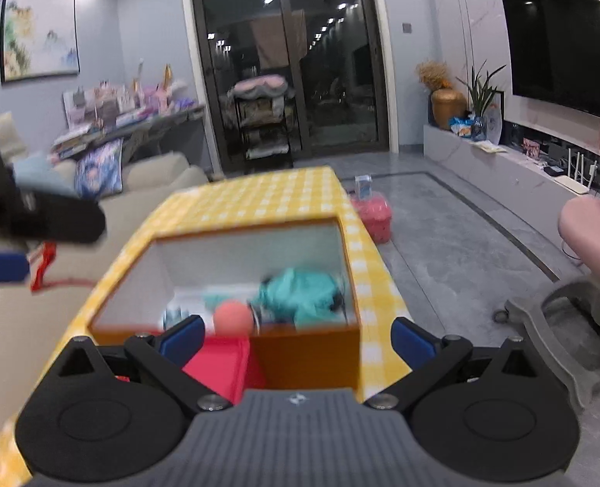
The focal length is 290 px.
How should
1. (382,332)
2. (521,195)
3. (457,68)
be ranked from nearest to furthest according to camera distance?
(382,332), (521,195), (457,68)

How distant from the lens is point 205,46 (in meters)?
2.118

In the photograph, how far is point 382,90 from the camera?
8.058 feet

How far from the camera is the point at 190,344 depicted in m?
0.112

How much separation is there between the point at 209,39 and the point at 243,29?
12.92 inches

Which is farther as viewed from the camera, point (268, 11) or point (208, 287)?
point (268, 11)

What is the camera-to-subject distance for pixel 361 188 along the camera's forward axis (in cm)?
121.1

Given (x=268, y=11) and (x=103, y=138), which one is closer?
(x=103, y=138)

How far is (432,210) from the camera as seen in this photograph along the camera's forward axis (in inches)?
59.82

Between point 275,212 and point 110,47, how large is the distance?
2.548m

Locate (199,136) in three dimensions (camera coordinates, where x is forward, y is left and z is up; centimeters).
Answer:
(248.5, 93.7, 100.5)

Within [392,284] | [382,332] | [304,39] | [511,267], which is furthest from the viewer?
[304,39]

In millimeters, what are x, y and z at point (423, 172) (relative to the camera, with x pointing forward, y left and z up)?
(2079, -965, 557)

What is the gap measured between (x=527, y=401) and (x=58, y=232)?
0.137 metres

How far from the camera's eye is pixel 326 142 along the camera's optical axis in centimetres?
279.0

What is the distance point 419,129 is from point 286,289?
2728 mm

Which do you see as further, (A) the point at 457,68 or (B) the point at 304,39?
(B) the point at 304,39

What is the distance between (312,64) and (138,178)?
6.556 feet

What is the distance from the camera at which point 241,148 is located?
8.934 feet

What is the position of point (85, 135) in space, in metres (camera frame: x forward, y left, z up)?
(1.281, 1.260, 0.645)

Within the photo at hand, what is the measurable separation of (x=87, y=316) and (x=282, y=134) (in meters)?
2.478

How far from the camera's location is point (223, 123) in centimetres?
256.5

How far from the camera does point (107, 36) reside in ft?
5.354
